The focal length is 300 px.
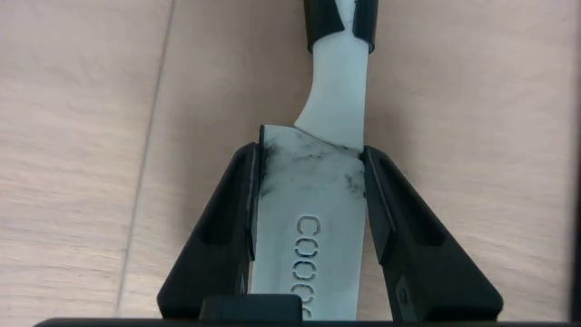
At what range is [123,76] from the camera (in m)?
0.160

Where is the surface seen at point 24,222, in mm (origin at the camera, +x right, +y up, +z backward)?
(-131, -30, -148)

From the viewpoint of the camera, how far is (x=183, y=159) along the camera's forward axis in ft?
0.513

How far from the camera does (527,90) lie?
170 mm

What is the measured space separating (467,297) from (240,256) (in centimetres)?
5.6

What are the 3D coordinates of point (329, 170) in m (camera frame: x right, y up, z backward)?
(0.017, -0.003, -0.123)

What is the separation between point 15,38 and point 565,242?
31.7cm

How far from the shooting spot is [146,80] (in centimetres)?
16.0

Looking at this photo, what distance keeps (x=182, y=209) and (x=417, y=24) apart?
167 millimetres

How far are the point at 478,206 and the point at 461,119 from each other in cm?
4.9

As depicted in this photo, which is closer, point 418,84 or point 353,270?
point 353,270

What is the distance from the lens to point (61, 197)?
15.1 cm

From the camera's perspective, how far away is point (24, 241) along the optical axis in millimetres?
147

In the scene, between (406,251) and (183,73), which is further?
(183,73)

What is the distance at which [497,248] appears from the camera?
0.160 metres

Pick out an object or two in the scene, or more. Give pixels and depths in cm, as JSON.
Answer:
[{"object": "knife", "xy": [312, 209], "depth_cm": 12.1}]

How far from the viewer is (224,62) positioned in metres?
0.163

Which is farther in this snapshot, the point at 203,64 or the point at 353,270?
the point at 203,64
